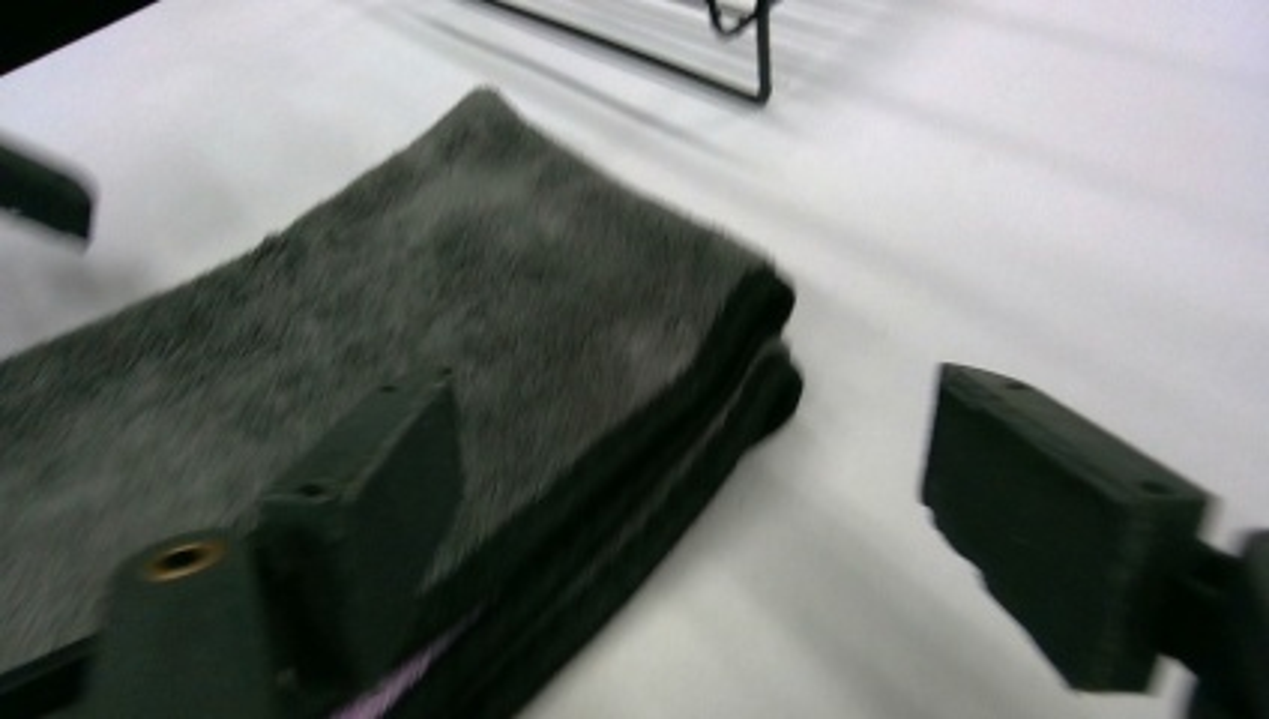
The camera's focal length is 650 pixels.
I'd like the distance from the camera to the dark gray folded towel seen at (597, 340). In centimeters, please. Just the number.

15.5

